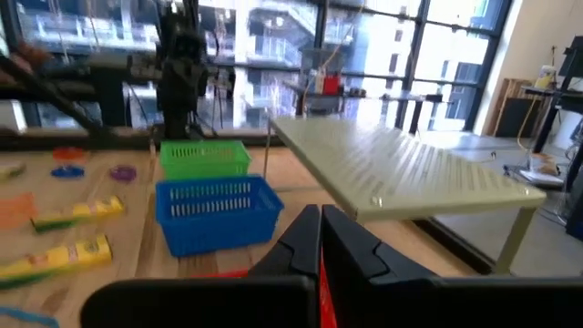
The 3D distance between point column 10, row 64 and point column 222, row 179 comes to 485 millimetres.
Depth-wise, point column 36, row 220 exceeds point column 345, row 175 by 79 millimetres.
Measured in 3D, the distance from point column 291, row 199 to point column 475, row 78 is 5263 millimetres.
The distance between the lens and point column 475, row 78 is 4701 millimetres.
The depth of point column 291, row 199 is 525 millimetres.
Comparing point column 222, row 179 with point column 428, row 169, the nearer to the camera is point column 428, row 169.
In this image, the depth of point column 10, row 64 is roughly 547 millimetres.
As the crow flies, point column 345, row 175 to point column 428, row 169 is 109 millimetres.
